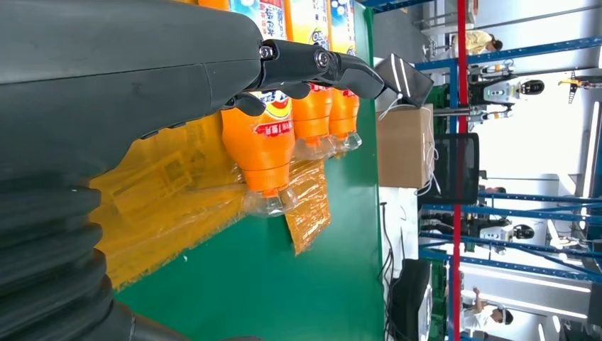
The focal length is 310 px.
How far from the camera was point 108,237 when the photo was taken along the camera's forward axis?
0.231 meters
